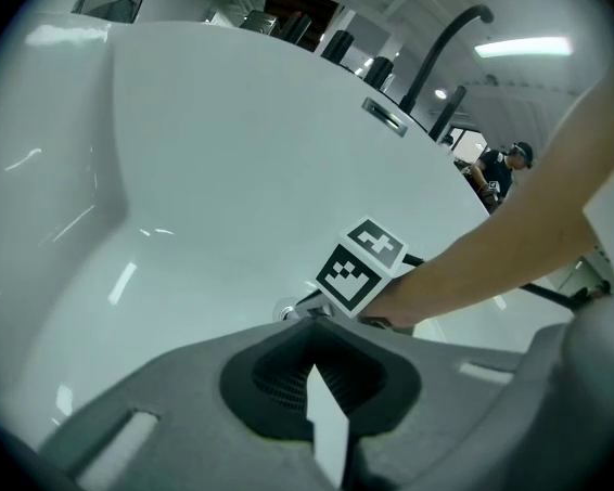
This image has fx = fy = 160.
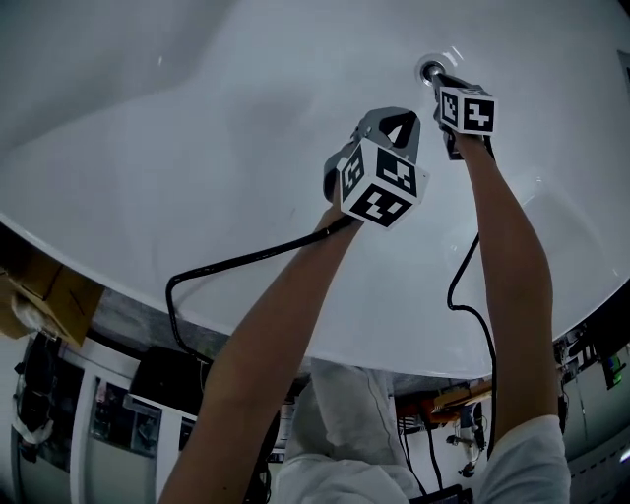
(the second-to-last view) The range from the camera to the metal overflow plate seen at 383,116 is two hundred sixty millimetres.
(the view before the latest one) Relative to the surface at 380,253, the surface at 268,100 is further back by ninety-two millimetres.
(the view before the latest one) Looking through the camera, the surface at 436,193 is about three hundred fifty-nine millimetres away.
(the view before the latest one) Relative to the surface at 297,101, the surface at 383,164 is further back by seventy-four millimetres.
